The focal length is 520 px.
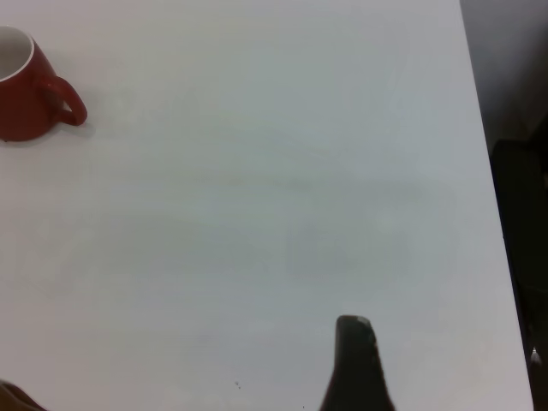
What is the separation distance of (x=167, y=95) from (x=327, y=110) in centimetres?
18.1

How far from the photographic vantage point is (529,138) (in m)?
0.83

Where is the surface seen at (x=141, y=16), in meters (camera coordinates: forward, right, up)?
(0.646, -0.157, 0.238)

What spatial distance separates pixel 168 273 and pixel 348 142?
238mm

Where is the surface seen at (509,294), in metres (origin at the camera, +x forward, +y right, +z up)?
(0.489, 0.223, -0.078)

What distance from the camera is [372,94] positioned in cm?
59.9

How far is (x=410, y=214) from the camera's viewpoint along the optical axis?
20.71 inches

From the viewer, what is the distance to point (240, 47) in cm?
62.7

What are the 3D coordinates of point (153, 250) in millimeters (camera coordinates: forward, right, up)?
(498, -110, -39)

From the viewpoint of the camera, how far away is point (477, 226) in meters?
0.52

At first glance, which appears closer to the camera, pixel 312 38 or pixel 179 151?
pixel 179 151

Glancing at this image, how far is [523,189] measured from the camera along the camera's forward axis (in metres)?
0.70

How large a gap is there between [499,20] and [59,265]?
784 mm

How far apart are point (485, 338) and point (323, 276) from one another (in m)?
0.15

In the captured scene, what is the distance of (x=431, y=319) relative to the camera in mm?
475

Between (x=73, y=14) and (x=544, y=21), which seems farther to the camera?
(x=544, y=21)

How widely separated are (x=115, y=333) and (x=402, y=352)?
25.2cm

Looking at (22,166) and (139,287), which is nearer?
(139,287)

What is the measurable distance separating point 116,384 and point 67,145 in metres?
0.26

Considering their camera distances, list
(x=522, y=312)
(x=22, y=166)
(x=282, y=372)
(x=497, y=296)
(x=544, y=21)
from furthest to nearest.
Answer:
1. (x=544, y=21)
2. (x=522, y=312)
3. (x=22, y=166)
4. (x=497, y=296)
5. (x=282, y=372)

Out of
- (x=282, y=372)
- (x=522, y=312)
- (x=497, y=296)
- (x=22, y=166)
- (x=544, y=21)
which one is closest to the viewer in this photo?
(x=282, y=372)

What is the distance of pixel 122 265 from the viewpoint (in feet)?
1.61

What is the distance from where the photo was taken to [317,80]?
607 millimetres
